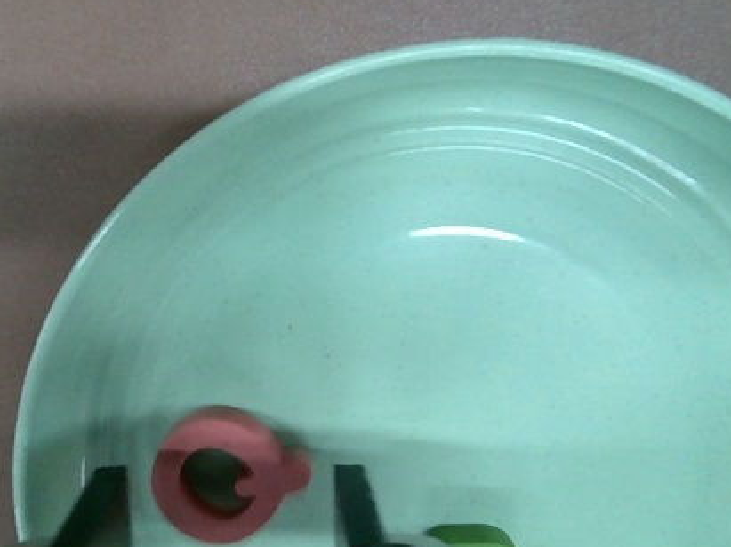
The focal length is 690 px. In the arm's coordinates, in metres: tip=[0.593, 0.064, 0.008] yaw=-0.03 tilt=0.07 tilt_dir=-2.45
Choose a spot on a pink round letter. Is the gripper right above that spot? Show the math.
Pink round letter: at (178, 496)
Where the gripper would land: (230, 496)
Error right in the picture: about -0.011 m
Error up in the picture: about 0.002 m
Picture right, in the arm's axes = (cos(yaw), sin(yaw)) = (cos(-0.03), sin(-0.03)) = (1.000, -0.030)
Picture up, in the arm's axes = (-sin(yaw), cos(yaw)) = (0.030, 1.000)
Move = error right * picture right + error up * picture up = -0.011 * (1.000, -0.030) + 0.002 * (0.030, 1.000) = (-0.011, 0.002) m
New position = tip + move = (0.593, 0.064) + (-0.011, 0.002) = (0.582, 0.066) m
Length of the move = sqrt((-0.011)^2 + 0.002^2) = 0.011 m
Lined up (within 0.02 m)? 0.011 < 0.02, so yes
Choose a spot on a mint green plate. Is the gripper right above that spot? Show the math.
Mint green plate: at (555, 301)
Where the gripper would land: (230, 496)
Error right in the picture: about 0.077 m
Error up in the picture: about 0.047 m
Picture right, in the arm's axes = (cos(yaw), sin(yaw)) = (cos(-0.03), sin(-0.03)) = (1.000, -0.030)
Picture up, in the arm's axes = (-sin(yaw), cos(yaw)) = (0.030, 1.000)
Move = error right * picture right + error up * picture up = 0.077 * (1.000, -0.030) + 0.047 * (0.030, 1.000) = (0.078, 0.045) m
New position = tip + move = (0.593, 0.064) + (0.078, 0.045) = (0.671, 0.109) m
Length of the move = sqrt(0.078^2 + 0.045^2) = 0.090 m
Lined up (within 0.02 m)? 0.090 >= 0.02, so no
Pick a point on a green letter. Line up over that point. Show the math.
Green letter: at (470, 546)
Where the gripper would land: (230, 496)
Error right in the picture: about 0.058 m
Error up in the picture: about -0.012 m
Picture right, in the arm's axes = (cos(yaw), sin(yaw)) = (cos(-0.03), sin(-0.03)) = (1.000, -0.030)
Picture up, in the arm's axes = (-sin(yaw), cos(yaw)) = (0.030, 1.000)
Move = error right * picture right + error up * picture up = 0.058 * (1.000, -0.030) + (-0.012) * (0.030, 1.000) = (0.058, -0.014) m
New position = tip + move = (0.593, 0.064) + (0.058, -0.014) = (0.651, 0.050) m
Length of the move = sqrt(0.058^2 + (-0.014)^2) = 0.060 m
Lined up before moving (within 0.02 m)? 0.060 >= 0.02, so no
